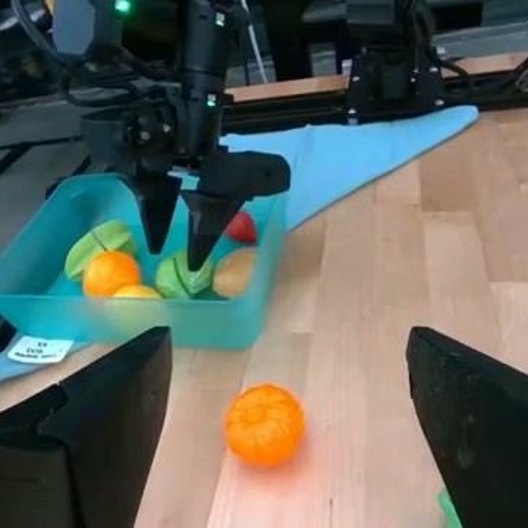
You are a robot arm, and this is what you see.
Query: The orange at 266,426: how wide in m?
Result: 0.049 m.
Query: Which is at a greater distance from the camera, the orange at 266,426 or the box at 63,314?
Result: The box.
